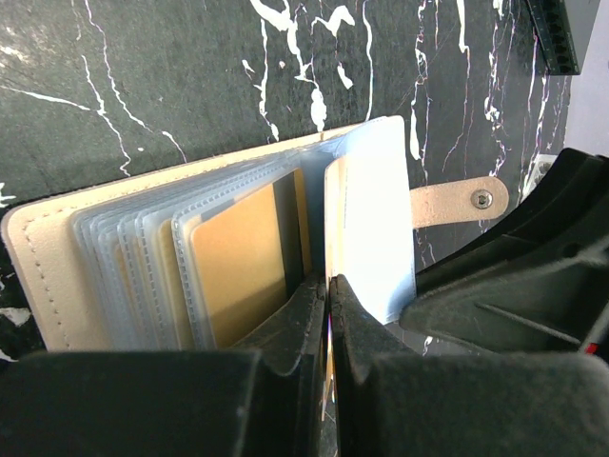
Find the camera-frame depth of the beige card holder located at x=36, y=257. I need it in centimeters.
Approximately 9.2 centimeters

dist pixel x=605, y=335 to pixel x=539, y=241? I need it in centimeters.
Approximately 5.1 centimeters

